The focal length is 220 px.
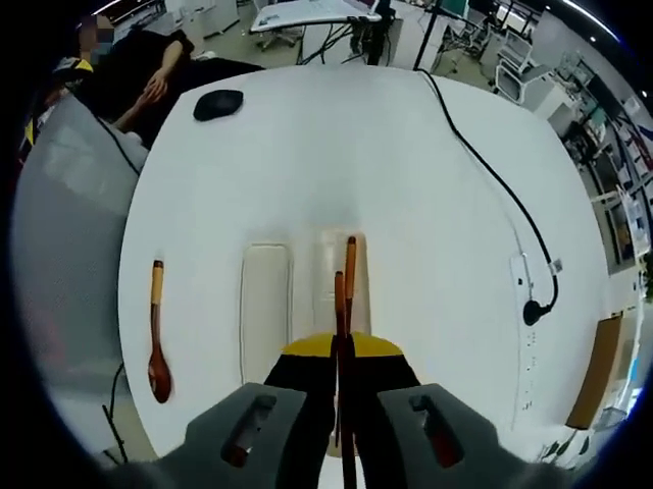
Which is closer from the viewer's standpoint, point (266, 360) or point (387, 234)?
point (266, 360)

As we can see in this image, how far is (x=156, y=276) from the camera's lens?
194 millimetres

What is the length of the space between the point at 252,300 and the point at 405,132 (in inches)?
12.05

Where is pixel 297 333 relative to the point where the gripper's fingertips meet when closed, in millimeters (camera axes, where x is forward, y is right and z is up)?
(66, -50, -38)

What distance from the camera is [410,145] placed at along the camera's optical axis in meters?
0.281

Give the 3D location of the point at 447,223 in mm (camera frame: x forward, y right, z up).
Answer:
(242, 136, 18)

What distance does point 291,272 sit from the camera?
0.700 ft

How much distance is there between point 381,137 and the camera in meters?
0.283

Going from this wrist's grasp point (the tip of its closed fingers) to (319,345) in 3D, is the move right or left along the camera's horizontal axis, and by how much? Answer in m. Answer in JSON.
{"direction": "left", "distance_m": 0.019}

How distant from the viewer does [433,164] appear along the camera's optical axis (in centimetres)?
27.2

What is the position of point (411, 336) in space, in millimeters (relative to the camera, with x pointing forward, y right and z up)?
(198, 77, -102)

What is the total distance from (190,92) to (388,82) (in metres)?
0.446

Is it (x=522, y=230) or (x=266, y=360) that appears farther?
(x=522, y=230)

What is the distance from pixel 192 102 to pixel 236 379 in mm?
501

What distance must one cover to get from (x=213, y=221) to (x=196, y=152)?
0.138m

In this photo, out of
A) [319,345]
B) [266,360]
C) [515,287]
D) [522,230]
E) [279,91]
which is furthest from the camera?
[279,91]

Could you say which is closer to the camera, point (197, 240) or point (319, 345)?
point (319, 345)

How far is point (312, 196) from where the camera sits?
0.244 metres

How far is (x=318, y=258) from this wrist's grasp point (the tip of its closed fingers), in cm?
10.4

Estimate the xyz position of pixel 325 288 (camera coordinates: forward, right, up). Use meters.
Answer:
(0.210, -0.011, -0.050)

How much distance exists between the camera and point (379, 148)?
27.4cm

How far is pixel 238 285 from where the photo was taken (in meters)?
0.206

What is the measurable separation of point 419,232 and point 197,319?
27.1 centimetres

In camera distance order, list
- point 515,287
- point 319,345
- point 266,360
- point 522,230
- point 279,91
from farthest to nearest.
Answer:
point 279,91 → point 522,230 → point 515,287 → point 266,360 → point 319,345

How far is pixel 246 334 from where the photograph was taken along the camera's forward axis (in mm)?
190

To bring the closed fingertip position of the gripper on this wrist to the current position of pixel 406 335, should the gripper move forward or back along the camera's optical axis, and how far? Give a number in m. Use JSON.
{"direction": "forward", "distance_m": 0.071}

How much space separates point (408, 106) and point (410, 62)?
5.461 feet
